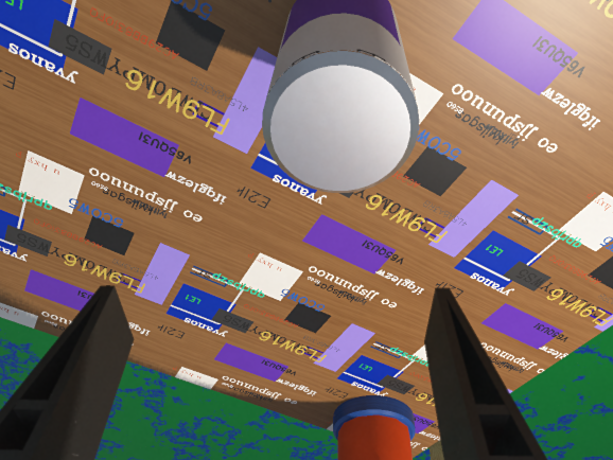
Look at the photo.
**Question:** What's the depth of pixel [250, 86] in this frame?
**Answer:** 332 millimeters

**Question:** Pixel [444, 78] vs the can at [340, 91], which is nearer the lens?
**Answer:** the can at [340, 91]

**Question:** Determine whether pixel [577, 381] is positioned farther from the camera than pixel [150, 342].
**Answer:** yes

**Question:** Determine whether pixel [487, 63] is located at a distance greater than 200 millimeters from the camera.
**Answer:** yes

**Question:** What's nearer the camera in this picture, pixel [62, 123] or pixel [126, 307]?
**Answer:** pixel [62, 123]

**Question:** Estimate the distance that separates pixel [62, 123] and the can at [340, 91].
**Answer:** 240 millimeters

**Question:** Can you estimate how far pixel [444, 78] is from pixel [577, 381]?
**Answer:** 2080 millimeters

